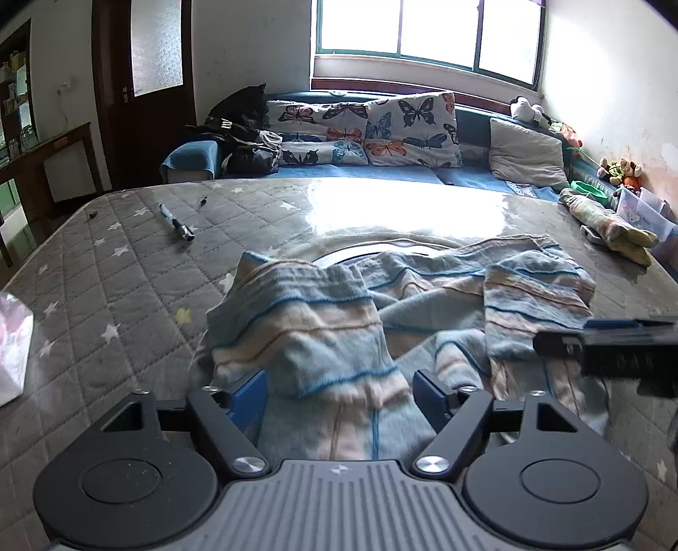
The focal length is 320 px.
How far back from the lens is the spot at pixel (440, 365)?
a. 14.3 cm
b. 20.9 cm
b.
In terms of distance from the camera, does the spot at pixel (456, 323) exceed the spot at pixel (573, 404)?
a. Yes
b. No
a.
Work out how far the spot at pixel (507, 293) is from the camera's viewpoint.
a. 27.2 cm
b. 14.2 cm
a.
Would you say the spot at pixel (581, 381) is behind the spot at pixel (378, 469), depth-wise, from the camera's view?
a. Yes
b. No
a.
